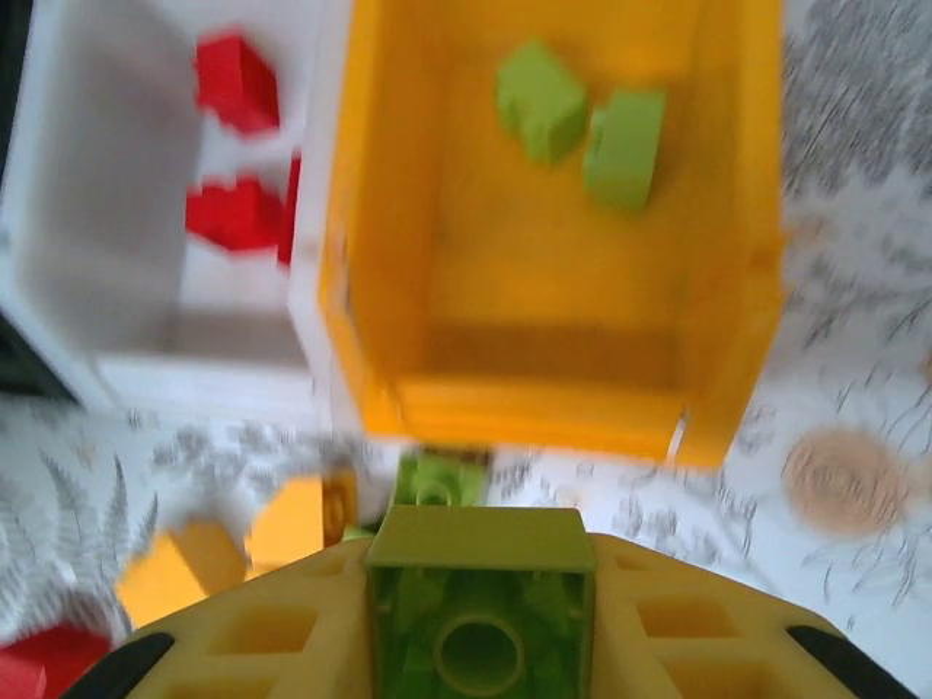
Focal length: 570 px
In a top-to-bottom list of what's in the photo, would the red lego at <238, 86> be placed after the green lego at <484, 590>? no
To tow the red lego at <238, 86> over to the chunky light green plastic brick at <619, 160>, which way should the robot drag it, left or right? right
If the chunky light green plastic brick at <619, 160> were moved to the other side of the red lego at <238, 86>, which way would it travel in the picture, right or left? left
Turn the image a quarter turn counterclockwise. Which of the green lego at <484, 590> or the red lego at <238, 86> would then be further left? the red lego
